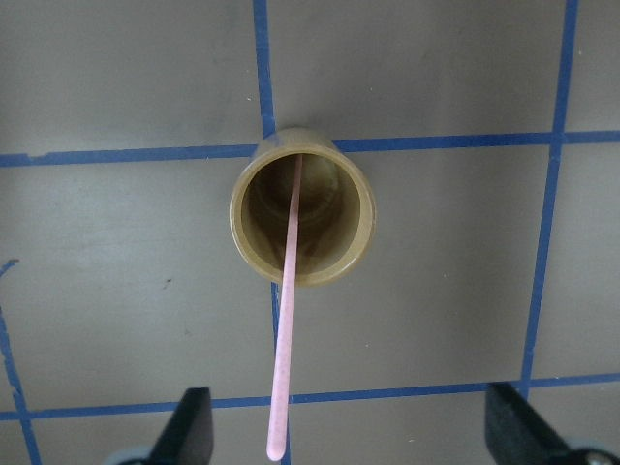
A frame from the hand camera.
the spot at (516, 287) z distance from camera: 408 mm
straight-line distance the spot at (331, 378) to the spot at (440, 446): 140 mm
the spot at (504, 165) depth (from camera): 374 mm
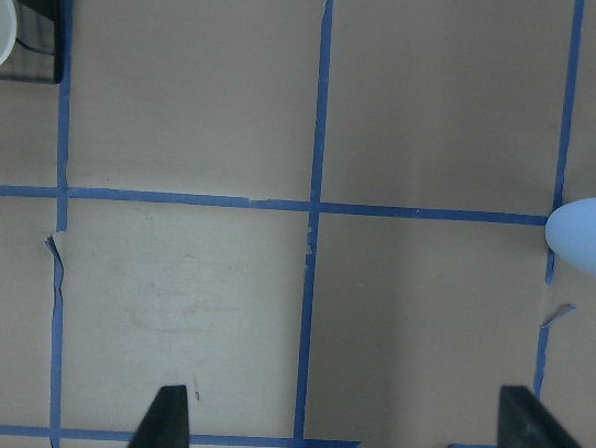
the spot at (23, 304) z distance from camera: 492 mm
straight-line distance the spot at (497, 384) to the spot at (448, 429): 68 mm
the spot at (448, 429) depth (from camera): 520 mm
